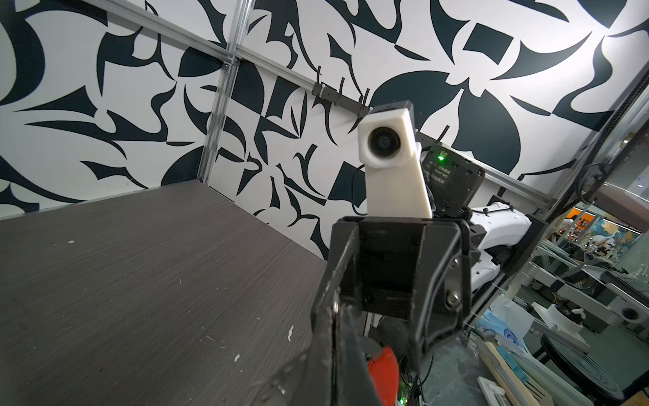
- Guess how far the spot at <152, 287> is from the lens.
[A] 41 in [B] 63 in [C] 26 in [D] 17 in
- [D] 17 in
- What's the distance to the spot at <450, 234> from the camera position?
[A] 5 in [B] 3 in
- [A] 5 in
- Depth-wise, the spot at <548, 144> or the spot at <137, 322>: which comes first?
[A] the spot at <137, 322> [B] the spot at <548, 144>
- [A] the spot at <137, 322>
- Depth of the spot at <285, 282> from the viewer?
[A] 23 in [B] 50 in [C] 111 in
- [A] 23 in
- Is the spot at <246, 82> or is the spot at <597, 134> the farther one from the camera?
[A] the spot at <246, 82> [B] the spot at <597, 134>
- [A] the spot at <246, 82>
